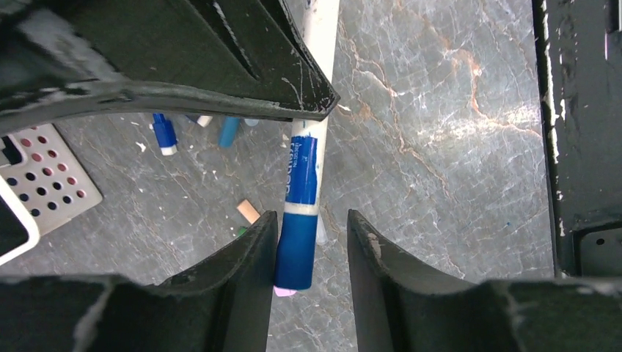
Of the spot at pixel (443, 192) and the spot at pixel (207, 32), the spot at pixel (443, 192) is lower.
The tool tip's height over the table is 141 mm.
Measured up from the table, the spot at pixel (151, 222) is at 0 mm.
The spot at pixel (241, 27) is 168 mm above the table.
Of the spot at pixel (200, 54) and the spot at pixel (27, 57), the spot at pixel (27, 57) is higher.
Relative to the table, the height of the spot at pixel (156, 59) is 195 mm.
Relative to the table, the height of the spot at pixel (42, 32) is 215 mm.
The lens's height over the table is 276 mm.
